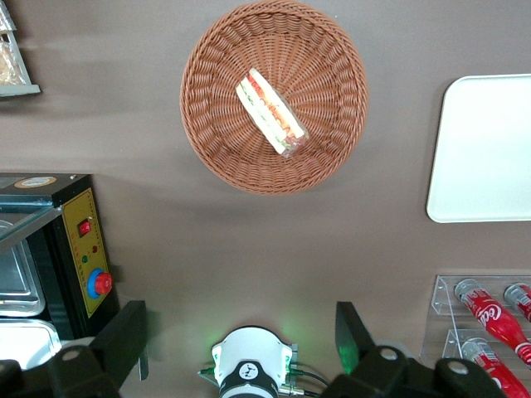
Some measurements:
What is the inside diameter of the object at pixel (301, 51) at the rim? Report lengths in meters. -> 0.274 metres
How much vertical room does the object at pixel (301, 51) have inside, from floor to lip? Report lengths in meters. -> 0.044 metres
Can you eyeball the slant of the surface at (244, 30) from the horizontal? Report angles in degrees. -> 64°
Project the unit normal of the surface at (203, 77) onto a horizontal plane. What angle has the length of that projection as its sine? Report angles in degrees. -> 60°
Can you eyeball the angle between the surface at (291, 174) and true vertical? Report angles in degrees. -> 40°
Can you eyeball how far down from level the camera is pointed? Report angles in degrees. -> 69°
